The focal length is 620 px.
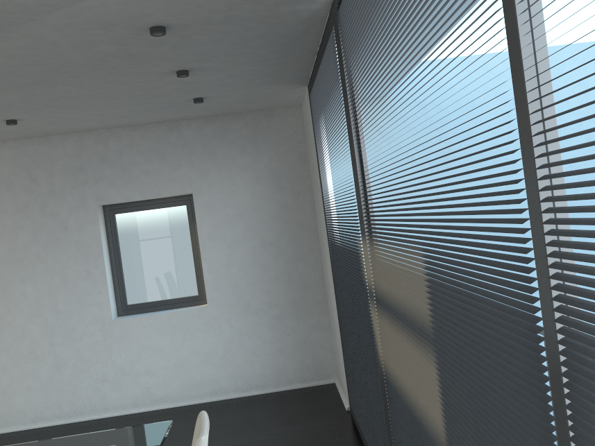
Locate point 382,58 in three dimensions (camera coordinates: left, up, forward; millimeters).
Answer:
(-311, 604, 2250)

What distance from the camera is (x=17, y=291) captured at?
583 cm

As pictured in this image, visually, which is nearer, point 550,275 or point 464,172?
point 550,275

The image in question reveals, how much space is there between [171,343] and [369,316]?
3156mm

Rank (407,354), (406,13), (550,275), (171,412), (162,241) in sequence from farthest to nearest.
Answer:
(162,241), (171,412), (407,354), (406,13), (550,275)

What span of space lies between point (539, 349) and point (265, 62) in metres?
3.35

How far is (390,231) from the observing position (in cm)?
252

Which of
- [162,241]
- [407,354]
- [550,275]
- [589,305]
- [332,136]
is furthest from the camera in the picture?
[162,241]

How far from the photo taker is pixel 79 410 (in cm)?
587

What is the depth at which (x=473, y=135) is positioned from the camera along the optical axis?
1.41 meters

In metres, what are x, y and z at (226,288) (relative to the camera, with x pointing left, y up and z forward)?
(0.68, -0.63, 5.92)

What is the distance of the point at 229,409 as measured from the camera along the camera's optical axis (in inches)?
219

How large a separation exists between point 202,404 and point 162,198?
6.61ft

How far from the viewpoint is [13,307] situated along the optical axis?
5832 mm

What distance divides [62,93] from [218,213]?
201cm

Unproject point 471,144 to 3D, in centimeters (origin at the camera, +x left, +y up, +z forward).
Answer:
(-41, 18, 143)

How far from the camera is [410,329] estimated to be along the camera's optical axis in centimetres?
225

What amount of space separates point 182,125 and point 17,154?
155 centimetres

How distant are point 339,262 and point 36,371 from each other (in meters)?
3.28

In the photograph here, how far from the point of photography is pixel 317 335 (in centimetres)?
597

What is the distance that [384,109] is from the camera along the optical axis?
233 cm

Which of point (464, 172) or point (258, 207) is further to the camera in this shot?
point (258, 207)
